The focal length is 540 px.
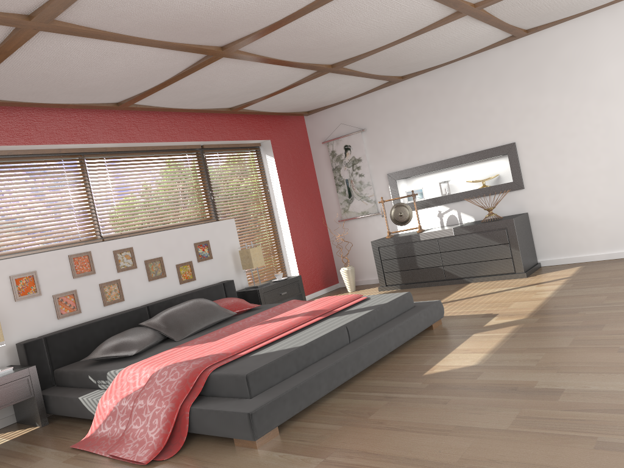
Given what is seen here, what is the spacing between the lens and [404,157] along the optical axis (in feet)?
21.7

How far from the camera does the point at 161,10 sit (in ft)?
9.89

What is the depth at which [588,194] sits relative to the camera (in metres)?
5.46

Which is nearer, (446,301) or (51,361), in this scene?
(51,361)

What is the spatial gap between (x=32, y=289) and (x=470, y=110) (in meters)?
4.73

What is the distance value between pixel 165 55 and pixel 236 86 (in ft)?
3.61

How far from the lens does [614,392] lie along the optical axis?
2.38 m

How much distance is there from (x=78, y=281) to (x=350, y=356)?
2.57 metres

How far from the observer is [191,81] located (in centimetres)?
454

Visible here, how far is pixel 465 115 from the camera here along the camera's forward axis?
610 cm

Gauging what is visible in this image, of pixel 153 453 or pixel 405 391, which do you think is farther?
pixel 405 391

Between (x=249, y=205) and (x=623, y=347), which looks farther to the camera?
(x=249, y=205)

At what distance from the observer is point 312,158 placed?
7.46 metres

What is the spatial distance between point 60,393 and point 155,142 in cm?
267

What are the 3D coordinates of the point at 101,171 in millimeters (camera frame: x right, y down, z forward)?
(-2033, -603, 5219)

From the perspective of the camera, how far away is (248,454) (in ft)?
8.33

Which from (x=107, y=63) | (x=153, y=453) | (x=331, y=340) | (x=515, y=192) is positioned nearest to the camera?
(x=153, y=453)

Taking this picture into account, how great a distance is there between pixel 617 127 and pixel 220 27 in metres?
3.96

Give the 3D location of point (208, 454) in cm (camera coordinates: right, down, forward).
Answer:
(-50, 108, 264)

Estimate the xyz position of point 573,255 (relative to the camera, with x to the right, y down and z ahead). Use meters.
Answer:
(2.73, 0.22, 5.63)

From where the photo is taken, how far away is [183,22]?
3.23m

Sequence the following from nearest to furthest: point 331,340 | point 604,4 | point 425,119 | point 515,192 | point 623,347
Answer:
point 623,347, point 331,340, point 604,4, point 515,192, point 425,119

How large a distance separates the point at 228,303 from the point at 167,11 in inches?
104
